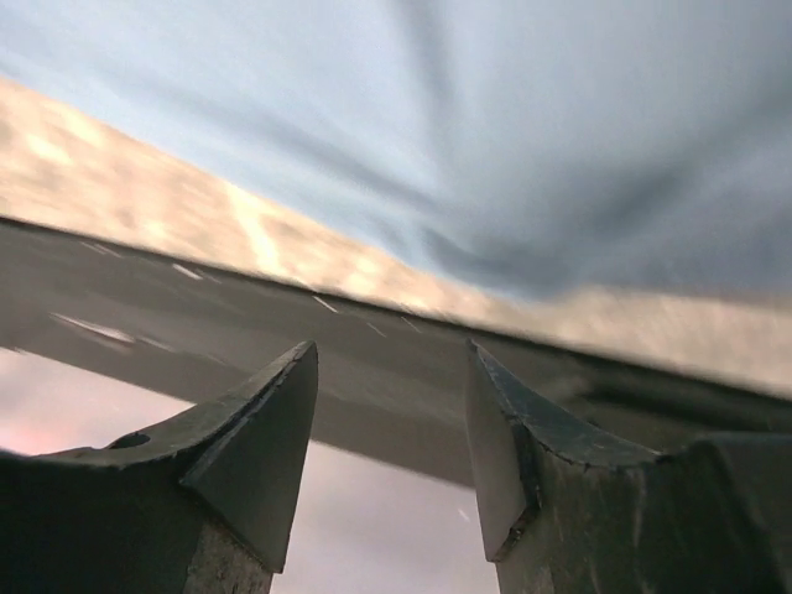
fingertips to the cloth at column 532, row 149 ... 80 millimetres
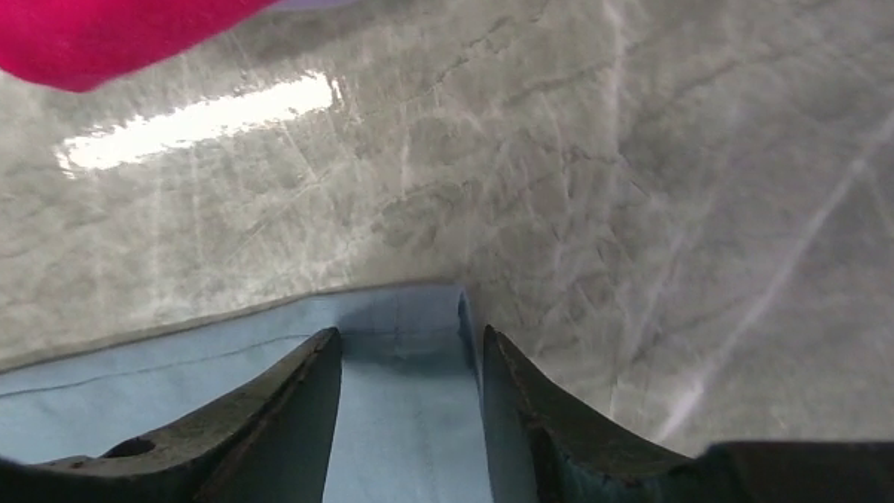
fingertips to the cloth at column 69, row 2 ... 99 millimetres
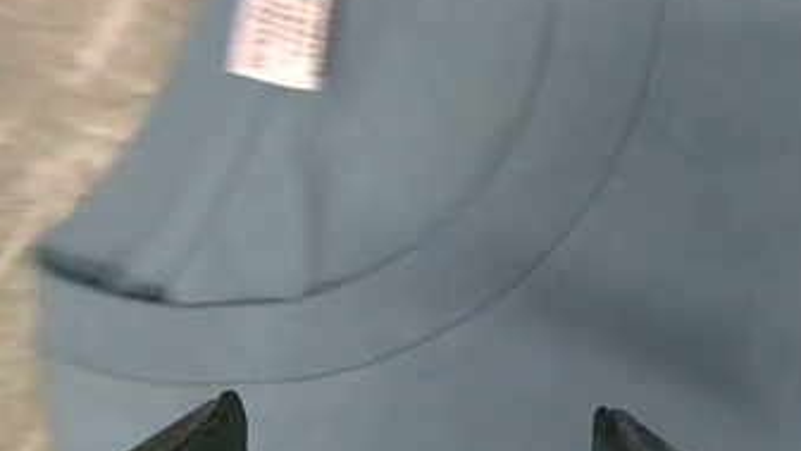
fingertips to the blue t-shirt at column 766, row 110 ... 114 millimetres
